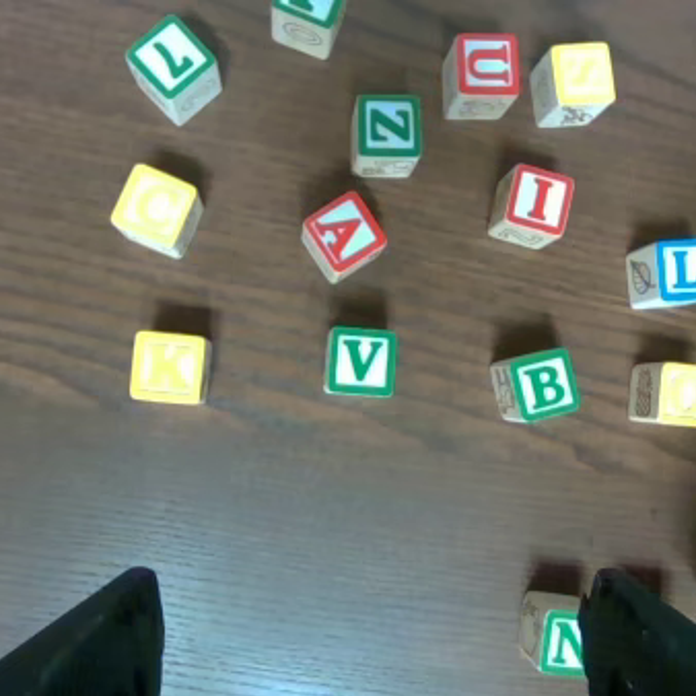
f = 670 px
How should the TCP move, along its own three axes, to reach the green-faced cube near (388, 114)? 0.4 inches to the right, 1.7 inches up and 10.3 inches forward
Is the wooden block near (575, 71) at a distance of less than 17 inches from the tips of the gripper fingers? yep
